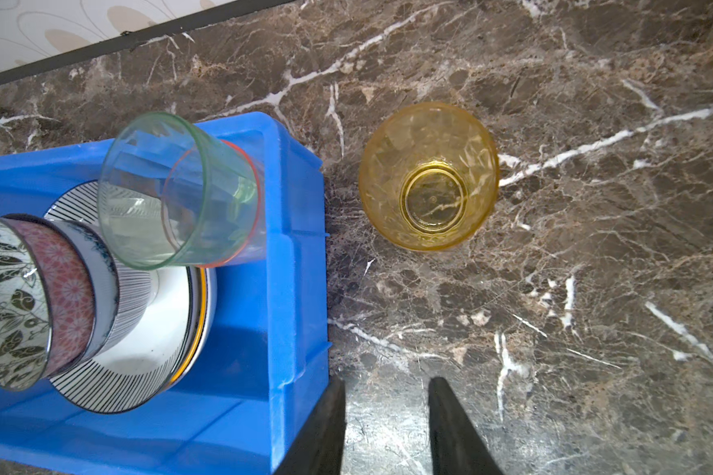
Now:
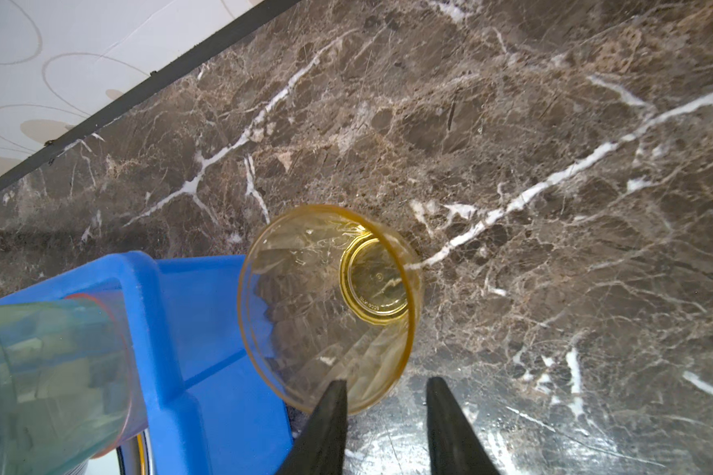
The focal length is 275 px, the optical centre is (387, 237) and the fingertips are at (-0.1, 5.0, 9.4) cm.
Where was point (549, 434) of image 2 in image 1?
[541, 338]
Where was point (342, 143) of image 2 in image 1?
[421, 89]
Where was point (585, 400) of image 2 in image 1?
[574, 315]
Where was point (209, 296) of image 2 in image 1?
[303, 178]
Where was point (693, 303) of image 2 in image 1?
[662, 254]
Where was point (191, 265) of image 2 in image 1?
[298, 147]
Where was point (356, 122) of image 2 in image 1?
[436, 75]
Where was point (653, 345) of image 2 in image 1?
[629, 280]
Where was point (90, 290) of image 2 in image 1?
[230, 139]
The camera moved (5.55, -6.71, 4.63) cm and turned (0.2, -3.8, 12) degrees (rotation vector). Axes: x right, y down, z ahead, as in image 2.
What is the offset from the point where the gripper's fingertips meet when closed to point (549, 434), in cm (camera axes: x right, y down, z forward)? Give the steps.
Same point in image 1: (541, 338)
Lens distortion: small
Corrected for the turn = (541, 338) rotated by (-0.2, 3.8, -12) degrees = (585, 306)
Parallax in y = 306 - 434 = -128 px
Pixels from centre = 306 - 237 = 69 px
Depth = (focal length * move down - pixels from centre * move ahead) / parallax = (275 * (-6.71) - 69 * 4.63) / (-128) = (-1845.25 - 319.47) / (-128) = -2164.72 / (-128) = 16.9 cm
Right of the camera: about 10.0 cm
Down from the camera: about 11.4 cm
From the fingertips = (right, down, depth) - fingertips = (10.0, 11.4, 16.9) - (-0.1, 5.0, 9.4) = (10.1, 6.4, 7.5) cm
Would closing now pinch that exact spot? no
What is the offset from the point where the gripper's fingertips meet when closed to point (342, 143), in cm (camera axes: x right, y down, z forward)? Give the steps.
Same point in image 1: (421, 89)
Lens distortion: small
Corrected for the turn = (421, 89) rotated by (-0.2, 3.8, -12) degrees = (408, 83)
Parallax in x = 408 - 342 = 66 px
Pixels from centre = 408 - 387 = 21 px
Depth = (focal length * move right - pixels from centre * move ahead) / parallax = (275 * 5.55 - 21 * 4.63) / 66 = (1526.25 - 97.23) / 66 = 1429.02 / 66 = 21.7 cm
Right of the camera: about -3.5 cm
Down from the camera: about -7.0 cm
From the fingertips = (right, down, depth) - fingertips = (-3.5, -7.0, 21.7) - (-0.1, 5.0, 9.4) = (-3.4, -12.0, 12.3) cm
Would closing now pinch that exact spot? no
